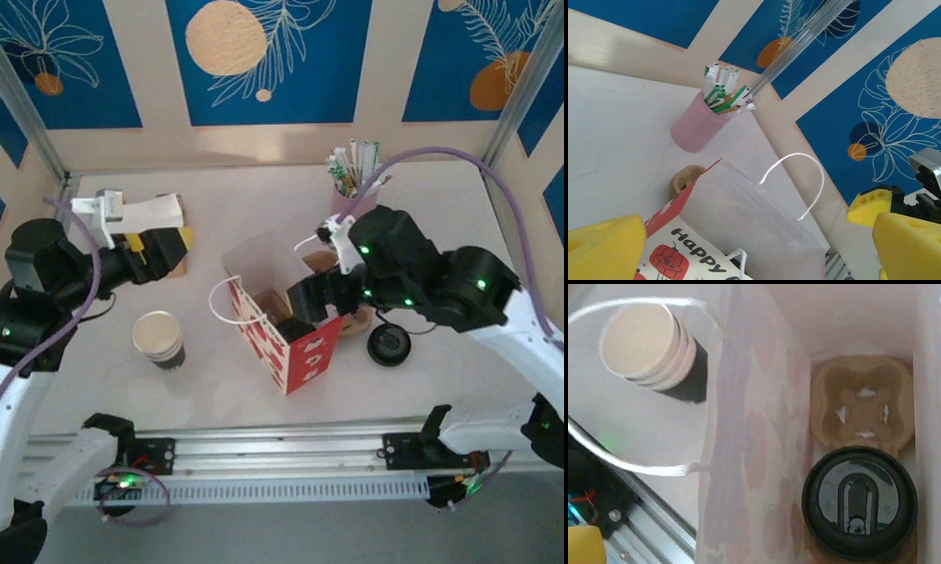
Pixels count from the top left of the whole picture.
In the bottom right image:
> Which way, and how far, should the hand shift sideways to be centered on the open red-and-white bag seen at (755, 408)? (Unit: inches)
left by 0.6
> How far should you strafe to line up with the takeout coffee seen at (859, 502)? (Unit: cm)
right by 6.2
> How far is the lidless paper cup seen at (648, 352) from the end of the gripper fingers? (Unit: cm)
32.3
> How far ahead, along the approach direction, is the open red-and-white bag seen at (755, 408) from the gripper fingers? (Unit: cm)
17.4
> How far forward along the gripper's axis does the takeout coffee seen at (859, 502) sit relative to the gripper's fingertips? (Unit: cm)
16.0
